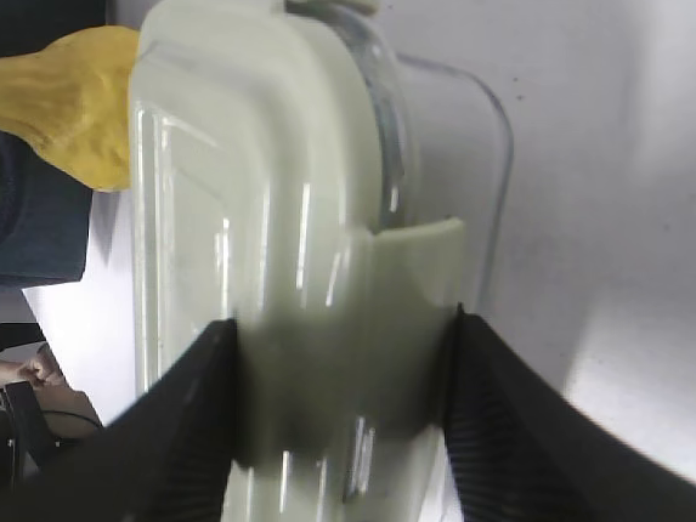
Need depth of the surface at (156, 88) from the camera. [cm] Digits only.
12.1
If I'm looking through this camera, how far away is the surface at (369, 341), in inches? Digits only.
3.6
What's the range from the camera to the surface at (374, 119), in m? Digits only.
0.088
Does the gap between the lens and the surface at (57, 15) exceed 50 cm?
Nope
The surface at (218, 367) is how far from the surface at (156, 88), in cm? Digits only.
6.1
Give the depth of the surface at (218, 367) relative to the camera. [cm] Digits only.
9.6
